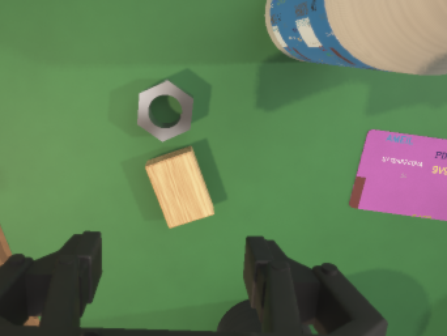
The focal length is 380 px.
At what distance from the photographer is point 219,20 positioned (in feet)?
0.74

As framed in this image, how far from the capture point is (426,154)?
26.4cm

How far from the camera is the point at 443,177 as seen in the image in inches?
10.61

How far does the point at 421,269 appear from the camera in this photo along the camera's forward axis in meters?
0.29

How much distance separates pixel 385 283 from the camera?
292mm

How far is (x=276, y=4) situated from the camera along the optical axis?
0.20 meters

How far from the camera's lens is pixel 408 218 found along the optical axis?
10.93 inches

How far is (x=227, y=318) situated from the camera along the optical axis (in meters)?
0.28

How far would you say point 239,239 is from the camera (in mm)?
272
